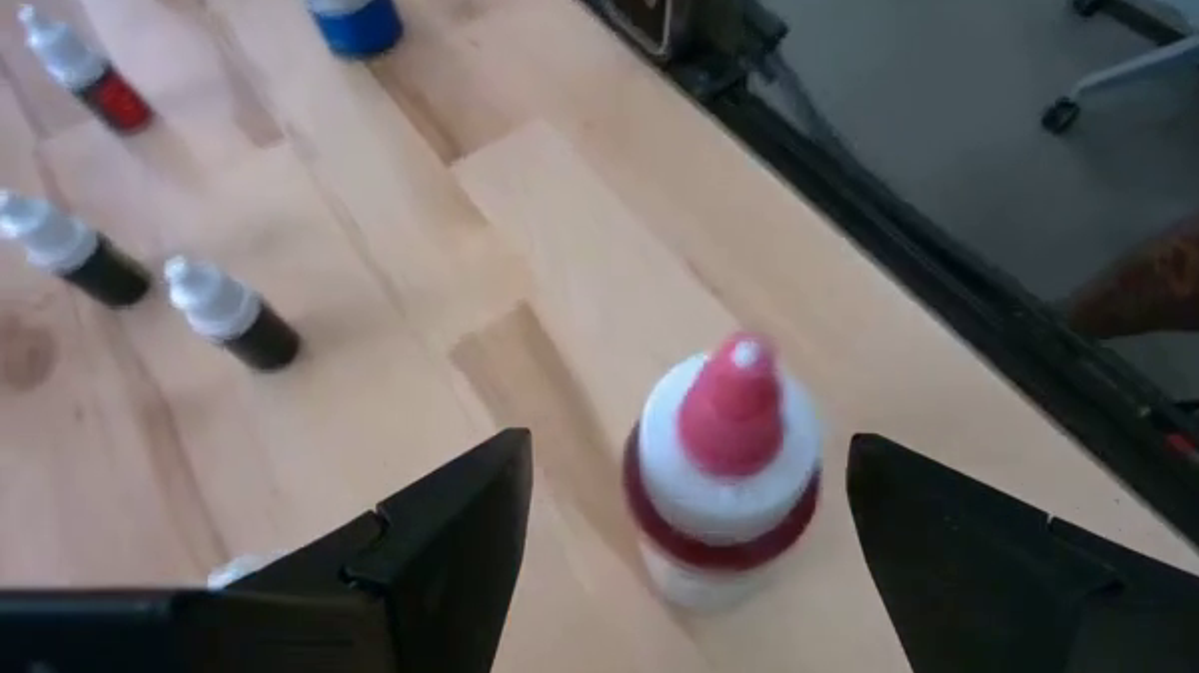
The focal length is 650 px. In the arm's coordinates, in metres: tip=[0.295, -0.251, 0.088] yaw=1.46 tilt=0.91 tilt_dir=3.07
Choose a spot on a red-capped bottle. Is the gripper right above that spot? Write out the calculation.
Red-capped bottle: pixel (724, 474)
Where the gripper would land: (704, 465)
Gap right in the picture ≈ 0.002 m
Gap up in the picture ≈ -0.008 m
Picture right, in the arm's axes = (cos(yaw), sin(yaw)) = (cos(1.46), sin(1.46)) = (0.111, 0.994)
Picture up, in the arm's axes = (-sin(yaw), cos(yaw)) = (-0.994, 0.111)
Move = gap right × picture right + gap up × picture up = 0.002 × (0.111, 0.994) + (-0.008) × (-0.994, 0.111) = (0.008, 0.001) m
Goal = tip + move = (0.295, -0.251) + (0.008, 0.001) = (0.303, -0.250) m
Length of the move = √(0.008² + 0.001²) = 0.008 m
Lined up (within 0.02 m)? 0.008 < 0.02, so yes
